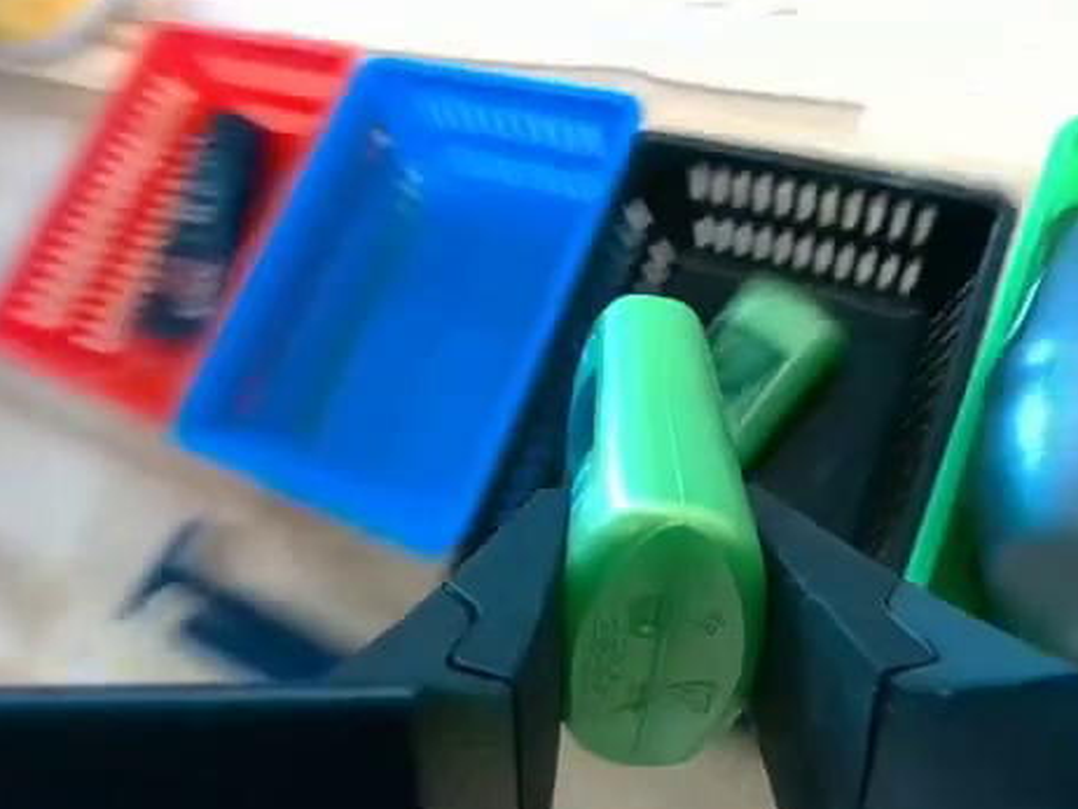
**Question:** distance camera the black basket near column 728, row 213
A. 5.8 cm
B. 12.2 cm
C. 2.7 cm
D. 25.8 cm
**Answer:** D

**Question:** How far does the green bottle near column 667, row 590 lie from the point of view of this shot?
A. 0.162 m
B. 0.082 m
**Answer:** B

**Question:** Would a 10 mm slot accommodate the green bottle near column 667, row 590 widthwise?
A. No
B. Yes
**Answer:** A

